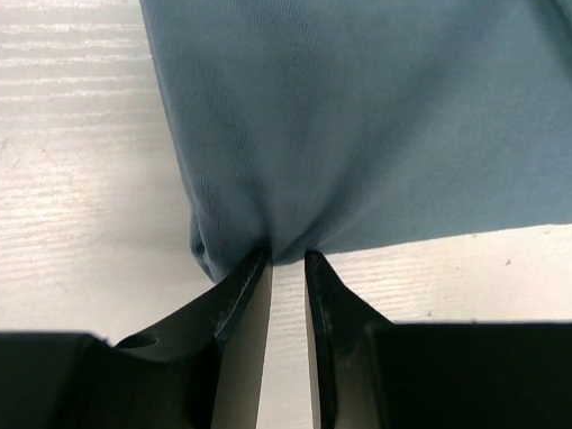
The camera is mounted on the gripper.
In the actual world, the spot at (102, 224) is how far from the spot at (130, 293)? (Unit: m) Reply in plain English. Measured point to point, the spot at (102, 224) and the spot at (130, 293) are 0.027 metres apart.
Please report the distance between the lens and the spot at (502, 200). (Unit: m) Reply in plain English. In this image, the depth of the spot at (502, 200) is roughly 0.162 metres.
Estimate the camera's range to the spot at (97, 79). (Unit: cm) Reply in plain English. The estimated depth of the spot at (97, 79) from the camera is 11.7 centimetres.
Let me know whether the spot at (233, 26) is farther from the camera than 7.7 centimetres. yes
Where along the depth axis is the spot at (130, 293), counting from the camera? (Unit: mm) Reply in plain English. The distance between the lens and the spot at (130, 293) is 148 millimetres.
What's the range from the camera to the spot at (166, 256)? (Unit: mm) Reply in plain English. In this image, the depth of the spot at (166, 256) is roughly 145 millimetres.
